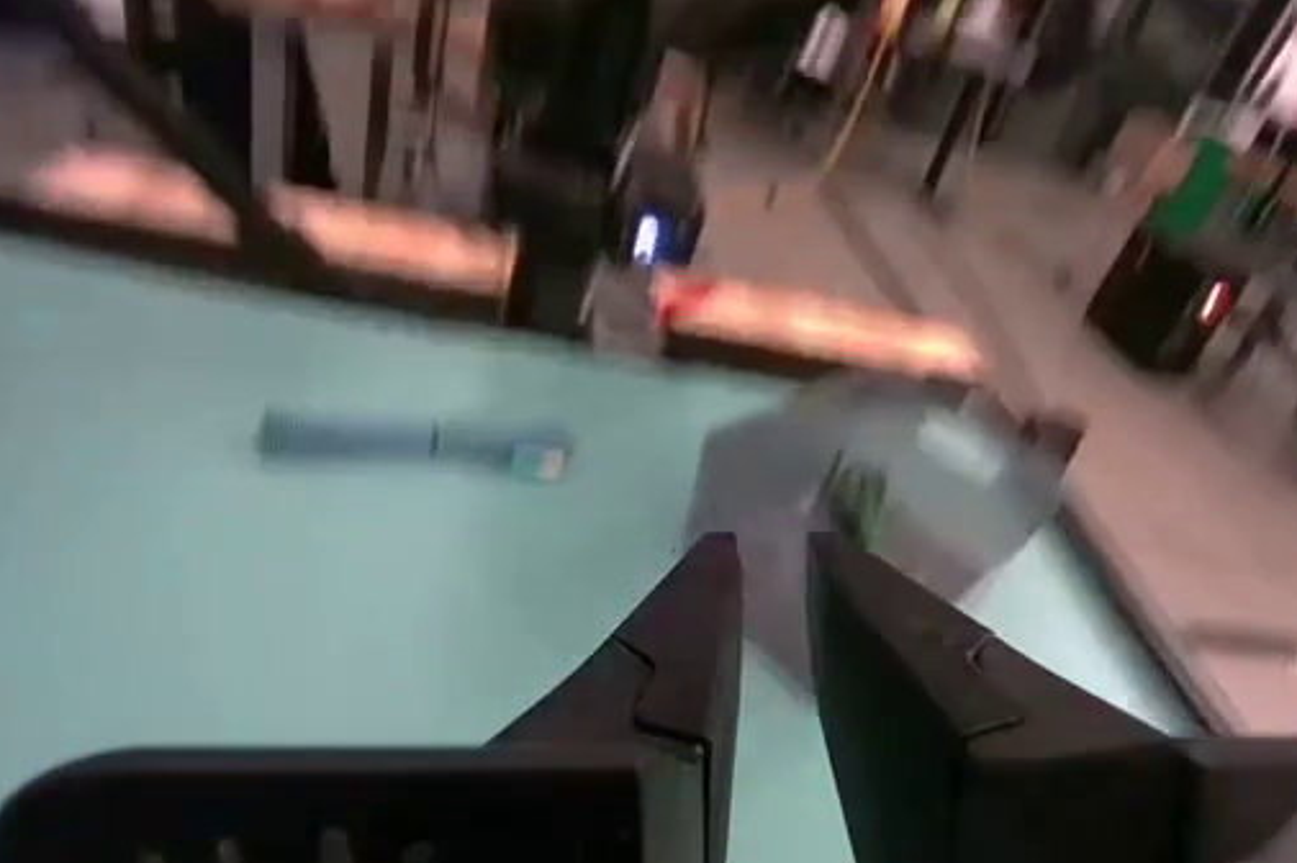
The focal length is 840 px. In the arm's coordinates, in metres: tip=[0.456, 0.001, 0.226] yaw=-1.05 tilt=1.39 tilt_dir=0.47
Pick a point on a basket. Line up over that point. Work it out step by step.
Basket: at (895, 491)
Spot straight below the gripper: below the picture
Offset right in the picture ≈ 0.158 m
Offset up in the picture ≈ 0.331 m
Picture right, in the arm's axes = (cos(yaw), sin(yaw)) = (cos(-1.05), sin(-1.05)) = (0.498, -0.867)
Picture up, in the arm's axes = (-sin(yaw), cos(yaw)) = (0.867, 0.498)
Move = offset right × picture right + offset up × picture up = 0.158 × (0.498, -0.867) + 0.331 × (0.867, 0.498) = (0.366, 0.028) m
Goal = tip + move = (0.456, 0.001) + (0.366, 0.028) = (0.822, 0.029) m
Distance to move = √(0.366² + 0.028²) = 0.367 m
Lined up already (within 0.02 m)? 0.367 ≥ 0.02, so no
